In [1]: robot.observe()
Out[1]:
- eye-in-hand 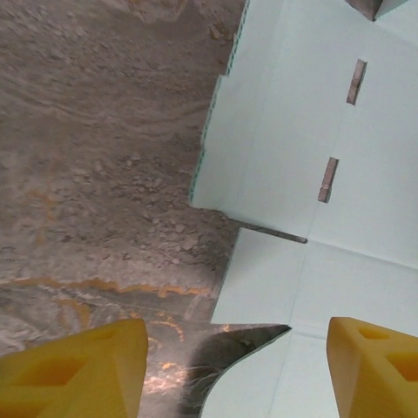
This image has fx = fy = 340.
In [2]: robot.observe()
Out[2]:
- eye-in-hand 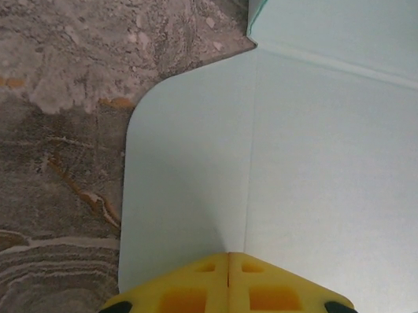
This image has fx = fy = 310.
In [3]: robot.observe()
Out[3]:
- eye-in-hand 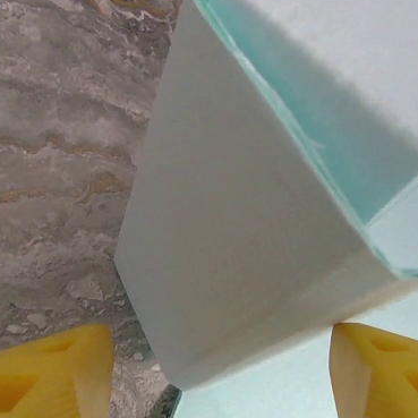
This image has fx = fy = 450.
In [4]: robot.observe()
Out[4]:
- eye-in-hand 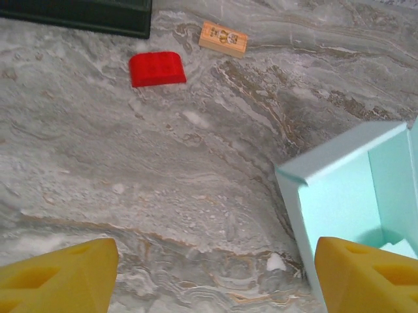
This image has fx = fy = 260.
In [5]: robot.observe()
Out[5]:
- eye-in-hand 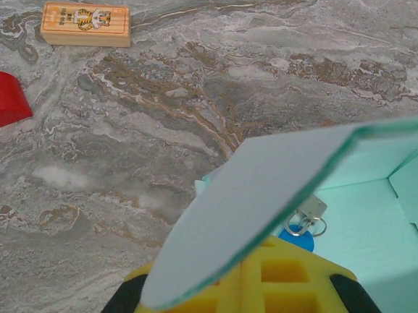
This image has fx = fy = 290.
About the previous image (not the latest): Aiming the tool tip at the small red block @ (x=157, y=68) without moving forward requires 66 millimeters left and 37 millimeters up.
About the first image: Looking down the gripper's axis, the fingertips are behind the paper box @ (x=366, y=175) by 82 millimeters.
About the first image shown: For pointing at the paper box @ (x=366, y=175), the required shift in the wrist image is up.
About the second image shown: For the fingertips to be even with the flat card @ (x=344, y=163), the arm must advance 35 millimeters.
